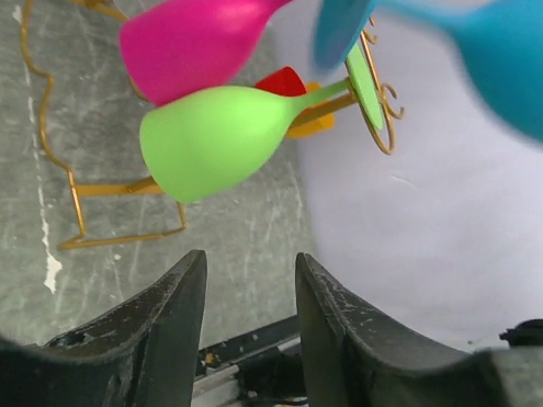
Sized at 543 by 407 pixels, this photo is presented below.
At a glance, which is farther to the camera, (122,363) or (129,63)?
(129,63)

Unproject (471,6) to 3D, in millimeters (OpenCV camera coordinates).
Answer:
(373, -370, 815)

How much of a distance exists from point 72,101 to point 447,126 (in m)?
0.663

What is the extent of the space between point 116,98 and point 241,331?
0.381m

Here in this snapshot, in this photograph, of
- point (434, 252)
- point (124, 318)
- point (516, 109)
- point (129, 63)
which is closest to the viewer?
point (124, 318)

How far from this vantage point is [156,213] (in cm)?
56.5

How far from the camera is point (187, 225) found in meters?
0.609

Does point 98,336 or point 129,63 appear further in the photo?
point 129,63

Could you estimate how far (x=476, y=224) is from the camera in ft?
2.650

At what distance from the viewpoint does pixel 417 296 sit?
86.3 centimetres

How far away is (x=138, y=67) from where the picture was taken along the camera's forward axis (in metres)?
0.331

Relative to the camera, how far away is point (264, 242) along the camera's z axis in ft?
2.506

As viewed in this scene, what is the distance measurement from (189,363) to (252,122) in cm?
21.2

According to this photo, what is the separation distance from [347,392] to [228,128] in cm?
24.9

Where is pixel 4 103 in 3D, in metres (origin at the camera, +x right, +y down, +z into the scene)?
(-0.276, -0.103, 0.430)

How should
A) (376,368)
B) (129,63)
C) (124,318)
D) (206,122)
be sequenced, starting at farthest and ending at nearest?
1. (129,63)
2. (206,122)
3. (124,318)
4. (376,368)

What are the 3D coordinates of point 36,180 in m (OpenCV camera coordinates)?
(-0.246, -0.024, 0.437)

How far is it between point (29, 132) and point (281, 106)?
0.974ft

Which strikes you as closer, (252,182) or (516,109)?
(516,109)

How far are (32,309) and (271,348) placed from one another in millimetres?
405

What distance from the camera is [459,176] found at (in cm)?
82.2

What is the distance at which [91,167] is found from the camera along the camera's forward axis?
19.65 inches

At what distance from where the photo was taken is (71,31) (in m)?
0.526
